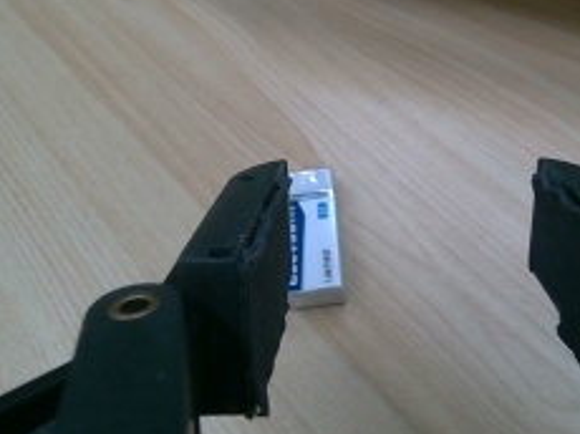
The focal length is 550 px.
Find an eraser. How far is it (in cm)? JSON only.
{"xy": [319, 288], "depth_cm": 15.3}
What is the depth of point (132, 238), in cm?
17.8
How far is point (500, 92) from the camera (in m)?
0.209
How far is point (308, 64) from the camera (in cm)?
22.4
